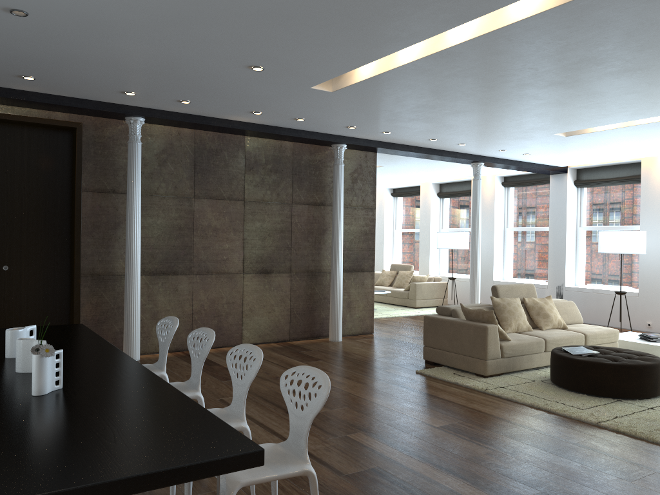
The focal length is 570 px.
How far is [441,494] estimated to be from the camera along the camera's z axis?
3316mm

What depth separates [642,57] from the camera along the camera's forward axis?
4624mm

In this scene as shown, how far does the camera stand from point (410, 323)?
34.4ft

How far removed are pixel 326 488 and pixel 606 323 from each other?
8.75 metres

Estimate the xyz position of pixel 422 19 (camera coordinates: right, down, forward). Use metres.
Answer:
(0.64, -1.57, 3.93)

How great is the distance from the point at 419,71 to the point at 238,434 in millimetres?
3935

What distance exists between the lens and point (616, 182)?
34.7 ft

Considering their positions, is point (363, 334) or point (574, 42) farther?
point (363, 334)

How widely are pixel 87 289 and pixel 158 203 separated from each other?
1.34 metres

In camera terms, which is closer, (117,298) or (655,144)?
(117,298)

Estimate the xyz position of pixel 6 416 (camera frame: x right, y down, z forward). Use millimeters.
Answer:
(-1296, 677, 2287)

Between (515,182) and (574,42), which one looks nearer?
(574,42)

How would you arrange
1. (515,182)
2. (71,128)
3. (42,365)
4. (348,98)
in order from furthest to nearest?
(515,182) → (71,128) → (348,98) → (42,365)

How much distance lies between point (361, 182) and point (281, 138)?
1598 mm

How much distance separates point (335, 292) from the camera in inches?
331

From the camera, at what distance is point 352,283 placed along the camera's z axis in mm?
8920

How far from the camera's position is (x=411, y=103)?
628 centimetres

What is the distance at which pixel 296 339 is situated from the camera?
8.38m

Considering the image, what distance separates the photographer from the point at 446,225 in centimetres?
1442

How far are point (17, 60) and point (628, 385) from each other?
20.6 feet

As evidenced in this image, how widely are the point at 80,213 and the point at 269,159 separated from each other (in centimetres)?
262

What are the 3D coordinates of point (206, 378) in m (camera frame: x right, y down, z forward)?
(-1.30, 1.38, 6.00)

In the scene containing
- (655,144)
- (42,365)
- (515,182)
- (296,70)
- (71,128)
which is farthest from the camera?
(515,182)
